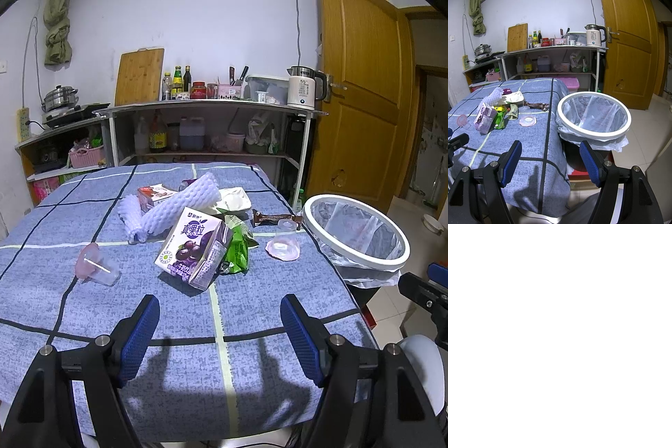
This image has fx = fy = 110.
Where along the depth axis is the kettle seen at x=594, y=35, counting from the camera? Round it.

0.75 m

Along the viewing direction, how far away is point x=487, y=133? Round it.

0.24 m

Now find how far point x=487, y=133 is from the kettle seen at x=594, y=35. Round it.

1.05 m

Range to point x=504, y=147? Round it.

0.20 m

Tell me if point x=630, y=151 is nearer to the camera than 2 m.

yes

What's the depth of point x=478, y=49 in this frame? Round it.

1.04 m

